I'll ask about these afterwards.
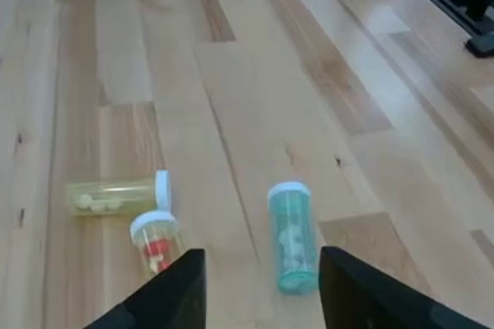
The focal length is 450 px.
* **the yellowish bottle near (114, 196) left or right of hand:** left
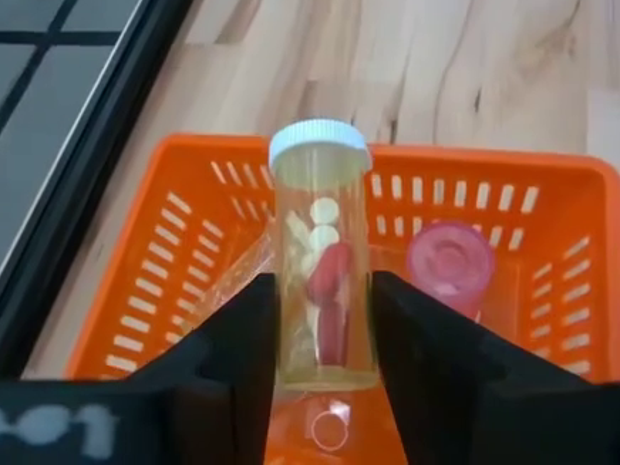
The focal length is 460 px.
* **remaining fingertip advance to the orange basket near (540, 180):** 3 cm
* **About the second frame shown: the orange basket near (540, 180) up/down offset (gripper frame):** up by 2 cm
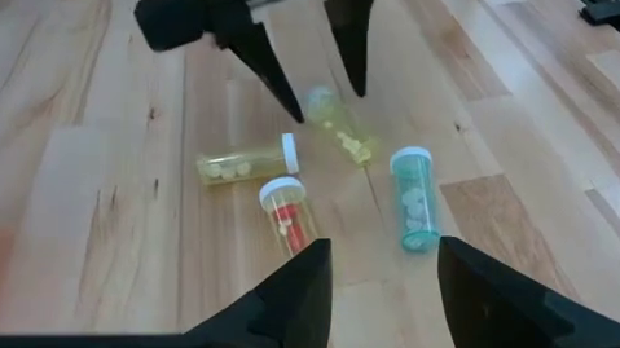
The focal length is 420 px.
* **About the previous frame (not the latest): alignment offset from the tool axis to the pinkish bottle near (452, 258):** right by 3 cm / up by 0 cm
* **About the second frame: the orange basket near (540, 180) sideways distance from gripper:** right by 6 cm
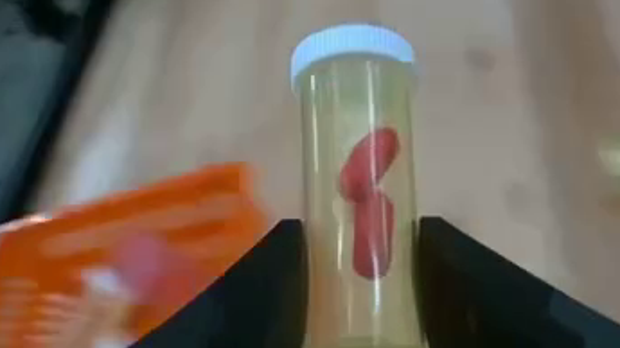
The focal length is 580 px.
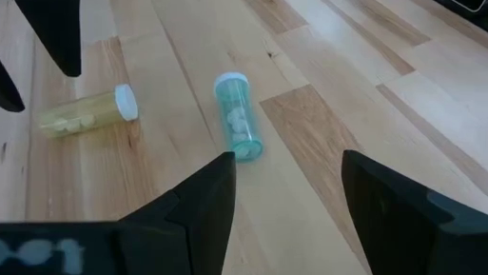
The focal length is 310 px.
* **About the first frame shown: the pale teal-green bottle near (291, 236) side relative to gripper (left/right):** right
